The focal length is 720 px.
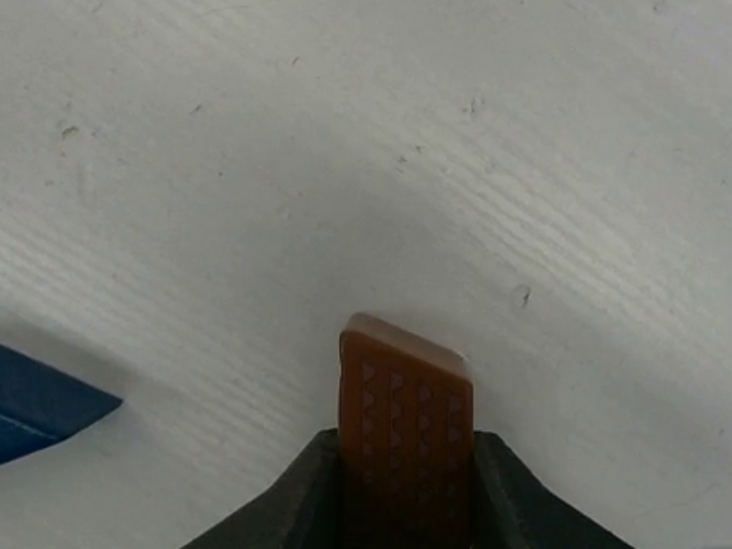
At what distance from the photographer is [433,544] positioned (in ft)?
0.41

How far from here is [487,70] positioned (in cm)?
14.9

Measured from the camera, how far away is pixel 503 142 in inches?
5.88

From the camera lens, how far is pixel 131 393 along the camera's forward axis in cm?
15.7

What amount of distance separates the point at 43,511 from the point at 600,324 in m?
0.13

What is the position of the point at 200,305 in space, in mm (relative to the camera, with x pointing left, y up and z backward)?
(34, -7, -155)

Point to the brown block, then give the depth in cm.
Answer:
[402, 406], 12.7 cm

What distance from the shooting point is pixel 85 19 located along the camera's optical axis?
0.15m

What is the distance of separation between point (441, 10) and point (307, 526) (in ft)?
0.34

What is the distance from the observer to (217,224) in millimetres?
154

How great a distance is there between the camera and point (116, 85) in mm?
154

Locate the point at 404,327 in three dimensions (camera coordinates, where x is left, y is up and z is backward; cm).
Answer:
(-0.8, -1.1, -15.2)

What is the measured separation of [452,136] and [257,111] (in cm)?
4.0

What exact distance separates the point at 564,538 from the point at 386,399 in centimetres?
4.9

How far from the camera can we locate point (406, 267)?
152 mm
